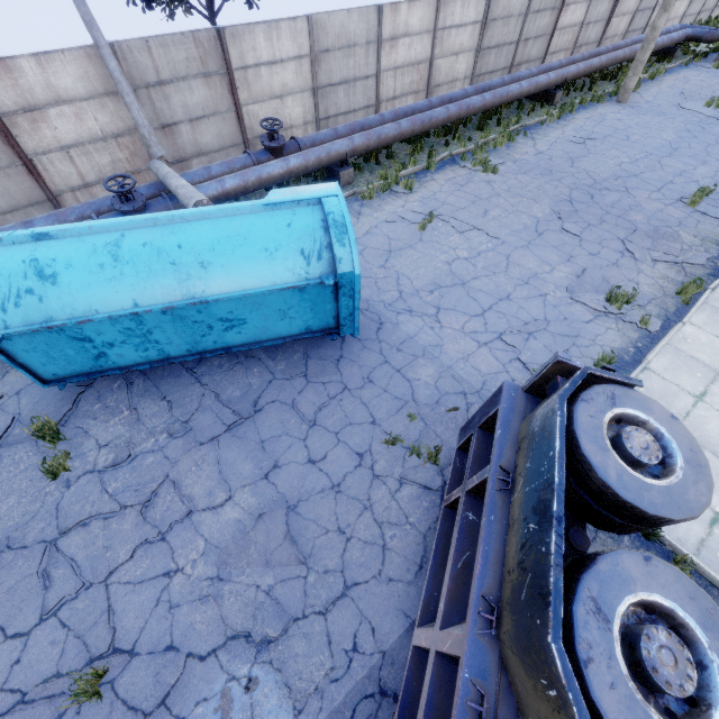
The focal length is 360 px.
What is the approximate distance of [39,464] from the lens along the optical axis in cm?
589

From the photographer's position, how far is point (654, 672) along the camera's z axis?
2.23m

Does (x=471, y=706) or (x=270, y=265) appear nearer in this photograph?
(x=471, y=706)

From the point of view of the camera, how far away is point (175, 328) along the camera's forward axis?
5887mm

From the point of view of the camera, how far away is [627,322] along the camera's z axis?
7.94 metres

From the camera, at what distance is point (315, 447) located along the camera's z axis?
611 centimetres

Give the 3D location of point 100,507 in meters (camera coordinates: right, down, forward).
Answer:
(-3.91, 2.23, 5.43)

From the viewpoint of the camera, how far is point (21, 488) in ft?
18.5

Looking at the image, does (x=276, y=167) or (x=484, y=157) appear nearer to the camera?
(x=276, y=167)

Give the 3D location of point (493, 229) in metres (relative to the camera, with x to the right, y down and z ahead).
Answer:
(3.81, -3.68, 10.20)

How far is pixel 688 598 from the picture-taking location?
2512 millimetres

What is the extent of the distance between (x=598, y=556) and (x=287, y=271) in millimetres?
5029

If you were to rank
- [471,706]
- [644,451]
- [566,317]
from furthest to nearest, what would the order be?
[566,317]
[644,451]
[471,706]

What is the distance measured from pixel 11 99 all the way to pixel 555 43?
2357cm

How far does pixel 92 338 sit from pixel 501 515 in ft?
20.3

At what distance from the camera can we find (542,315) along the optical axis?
26.6 ft

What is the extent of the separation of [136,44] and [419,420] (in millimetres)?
11375

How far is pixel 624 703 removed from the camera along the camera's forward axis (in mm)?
2113

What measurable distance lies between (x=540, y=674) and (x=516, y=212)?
444 inches

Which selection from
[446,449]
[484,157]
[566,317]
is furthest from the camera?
[484,157]

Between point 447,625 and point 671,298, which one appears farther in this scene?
point 671,298

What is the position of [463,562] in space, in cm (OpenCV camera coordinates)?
(104, 203, 360)

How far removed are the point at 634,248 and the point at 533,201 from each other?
320cm
